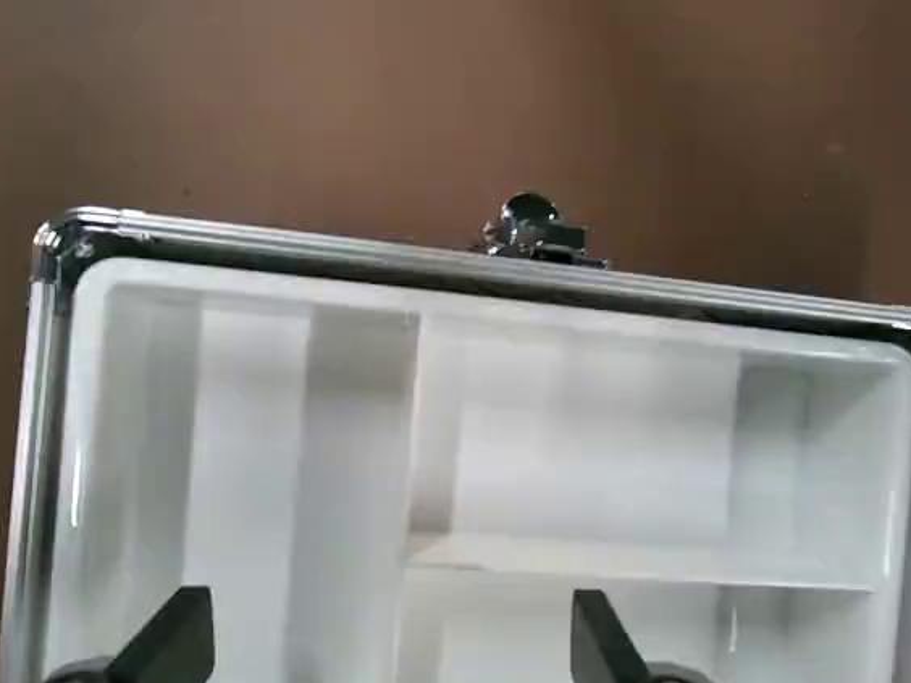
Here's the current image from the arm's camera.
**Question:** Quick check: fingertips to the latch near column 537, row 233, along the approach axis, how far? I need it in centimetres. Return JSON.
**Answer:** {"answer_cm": 2.2}

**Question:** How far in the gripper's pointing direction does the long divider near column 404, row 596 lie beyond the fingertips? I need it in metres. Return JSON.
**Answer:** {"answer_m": 0.035}

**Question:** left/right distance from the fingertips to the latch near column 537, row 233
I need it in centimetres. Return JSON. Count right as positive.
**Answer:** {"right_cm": 3.6}

